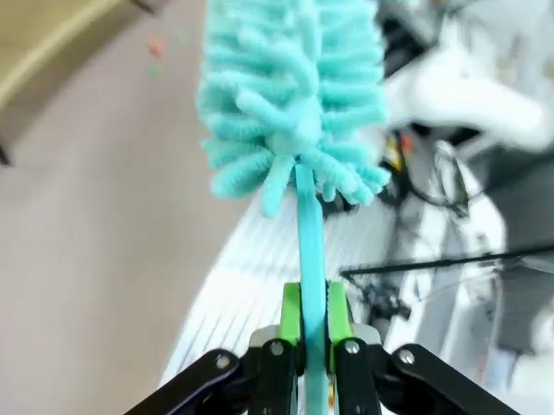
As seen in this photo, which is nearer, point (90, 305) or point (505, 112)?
point (90, 305)

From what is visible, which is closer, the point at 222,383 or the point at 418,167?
the point at 222,383

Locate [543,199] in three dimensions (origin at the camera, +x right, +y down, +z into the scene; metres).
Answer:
(2.262, -0.088, 2.220)

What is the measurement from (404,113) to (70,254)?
74.7 centimetres

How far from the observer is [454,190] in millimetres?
1064

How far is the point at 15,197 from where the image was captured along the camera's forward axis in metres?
0.398

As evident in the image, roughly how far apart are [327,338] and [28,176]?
50.5 cm

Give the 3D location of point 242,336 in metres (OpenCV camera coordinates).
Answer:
(-0.074, 0.278, 0.684)

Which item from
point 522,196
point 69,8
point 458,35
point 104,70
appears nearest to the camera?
point 69,8

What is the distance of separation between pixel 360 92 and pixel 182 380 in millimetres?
130

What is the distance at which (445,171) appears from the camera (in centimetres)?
106.5

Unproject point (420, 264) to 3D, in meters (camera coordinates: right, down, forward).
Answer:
(0.257, 0.102, 0.558)

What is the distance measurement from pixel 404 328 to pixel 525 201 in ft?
8.073

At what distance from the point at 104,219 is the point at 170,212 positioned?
11.1 cm

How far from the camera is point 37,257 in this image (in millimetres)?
403

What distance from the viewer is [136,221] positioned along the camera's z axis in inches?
19.58

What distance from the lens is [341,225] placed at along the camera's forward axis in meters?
0.912

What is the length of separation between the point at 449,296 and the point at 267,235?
61.9cm

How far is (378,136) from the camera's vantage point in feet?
2.877

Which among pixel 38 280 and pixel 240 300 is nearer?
pixel 38 280

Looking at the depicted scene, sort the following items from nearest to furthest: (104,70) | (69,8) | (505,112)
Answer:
(69,8) → (104,70) → (505,112)

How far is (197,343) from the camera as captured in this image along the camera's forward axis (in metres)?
0.633

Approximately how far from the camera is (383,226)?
3.267 ft
